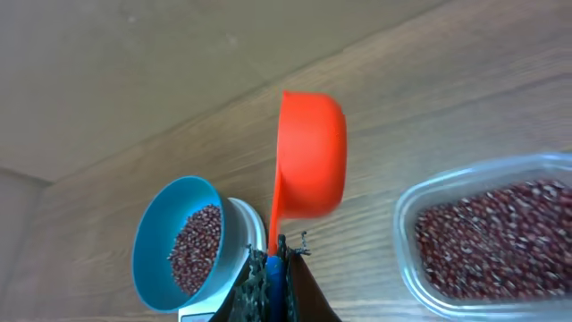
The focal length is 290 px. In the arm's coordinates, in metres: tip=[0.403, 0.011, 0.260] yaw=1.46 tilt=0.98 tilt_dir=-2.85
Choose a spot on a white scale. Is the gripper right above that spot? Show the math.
White scale: pixel (251, 218)
Spot straight below the gripper: (409, 287)
Gap right in the picture ≈ -0.194 m
Gap up in the picture ≈ 0.090 m
Picture right, in the arm's axes = (cos(yaw), sin(yaw)) = (cos(1.46), sin(1.46)) = (0.111, 0.994)
Picture up, in the arm's axes = (-sin(yaw), cos(yaw)) = (-0.994, 0.111)
Move = gap right * picture right + gap up * picture up = -0.194 * (0.111, 0.994) + 0.090 * (-0.994, 0.111) = (-0.111, -0.183) m
New position = tip + move = (0.403, 0.011) + (-0.111, -0.183) = (0.292, -0.172) m
Length of the move = sqrt((-0.111)^2 + (-0.183)^2) = 0.214 m
Lined up (within 0.02 m)? 0.214 >= 0.02, so no
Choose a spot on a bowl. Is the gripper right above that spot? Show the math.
Bowl: pixel (189, 192)
Spot straight below the gripper: (409, 287)
Gap right in the picture ≈ -0.271 m
Gap up in the picture ≈ 0.126 m
Picture right, in the arm's axes = (cos(yaw), sin(yaw)) = (cos(1.46), sin(1.46)) = (0.111, 0.994)
Picture up, in the arm's axes = (-sin(yaw), cos(yaw)) = (-0.994, 0.111)
Move = gap right * picture right + gap up * picture up = -0.271 * (0.111, 0.994) + 0.126 * (-0.994, 0.111) = (-0.155, -0.255) m
New position = tip + move = (0.403, 0.011) + (-0.155, -0.255) = (0.248, -0.244) m
Length of the move = sqrt((-0.155)^2 + (-0.255)^2) = 0.298 m
Lined up (within 0.02 m)? 0.298 >= 0.02, so no
